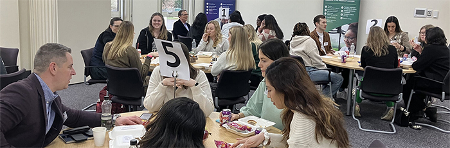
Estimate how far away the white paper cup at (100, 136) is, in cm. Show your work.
Edges: (99, 126), (99, 146)
Actual size: about 11.1 cm
Size in the image = 146 - 126 = 20 px
Focal length: about 390 px
Distance = focal length * actual size / size in the image = 390 * 11.1 / 20 = 216.4 cm
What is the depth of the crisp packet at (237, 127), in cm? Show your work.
Edges: (226, 124), (251, 130)
Actual size: about 16.3 cm
Size in the image = sqrt((251 - 226)^2 + (130 - 124)^2) = 26 px
Distance = focal length * actual size / size in the image = 390 * 16.3 / 26 = 244.5 cm
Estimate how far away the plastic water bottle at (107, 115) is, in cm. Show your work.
Edges: (107, 95), (107, 129)
Actual size: about 21.3 cm
Size in the image = 129 - 95 = 34 px
Distance = focal length * actual size / size in the image = 390 * 21.3 / 34 = 244.3 cm
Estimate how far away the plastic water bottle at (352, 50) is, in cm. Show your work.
Edges: (353, 43), (352, 56)
Actual size: about 22.0 cm
Size in the image = sqrt((353 - 352)^2 + (56 - 43)^2) = 13 px
Distance = focal length * actual size / size in the image = 390 * 22.0 / 13 = 660.0 cm
